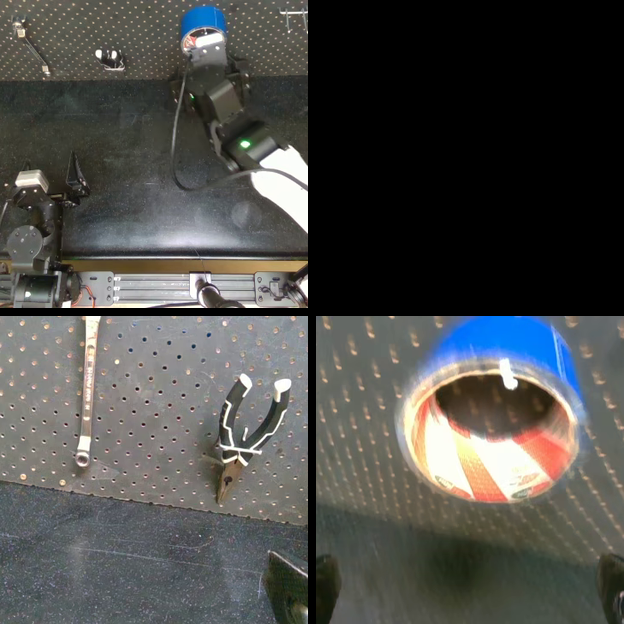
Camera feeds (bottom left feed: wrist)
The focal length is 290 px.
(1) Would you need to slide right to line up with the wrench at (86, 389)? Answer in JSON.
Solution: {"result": false}
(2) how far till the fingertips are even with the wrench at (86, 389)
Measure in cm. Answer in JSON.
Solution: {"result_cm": 24.8}
